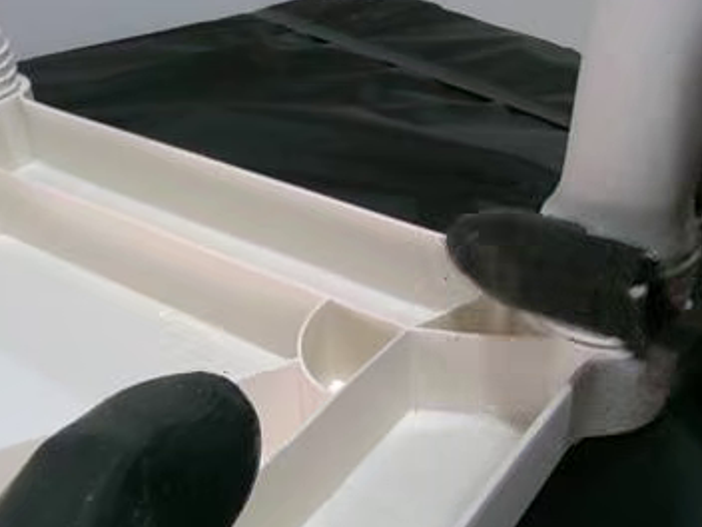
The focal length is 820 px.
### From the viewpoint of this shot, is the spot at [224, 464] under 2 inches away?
No

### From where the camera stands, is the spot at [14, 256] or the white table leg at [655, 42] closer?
white table leg at [655, 42]

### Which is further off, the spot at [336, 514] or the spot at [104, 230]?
spot at [104, 230]

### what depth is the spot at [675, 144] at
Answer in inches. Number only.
8.2

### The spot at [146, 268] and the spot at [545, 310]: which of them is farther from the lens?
spot at [146, 268]

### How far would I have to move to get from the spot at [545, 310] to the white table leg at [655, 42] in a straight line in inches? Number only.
2.8

